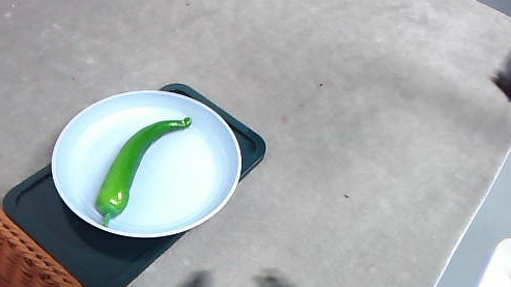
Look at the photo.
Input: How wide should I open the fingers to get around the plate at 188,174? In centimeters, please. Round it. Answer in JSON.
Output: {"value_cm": 20}
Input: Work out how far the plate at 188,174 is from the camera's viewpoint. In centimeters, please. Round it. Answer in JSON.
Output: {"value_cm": 54}
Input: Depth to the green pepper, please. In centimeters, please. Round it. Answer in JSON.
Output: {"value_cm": 48}
